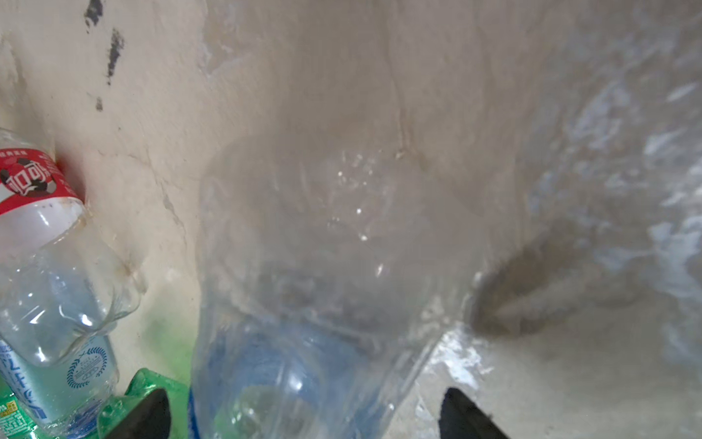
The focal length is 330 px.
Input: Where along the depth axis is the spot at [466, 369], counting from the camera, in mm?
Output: 118 mm
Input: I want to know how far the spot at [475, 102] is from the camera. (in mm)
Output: 90 mm
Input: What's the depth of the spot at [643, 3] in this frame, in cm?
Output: 7.4 cm
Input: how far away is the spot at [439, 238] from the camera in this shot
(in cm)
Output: 10.6 cm
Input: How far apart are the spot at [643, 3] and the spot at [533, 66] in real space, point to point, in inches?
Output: 0.8 in
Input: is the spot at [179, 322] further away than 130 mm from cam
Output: Yes
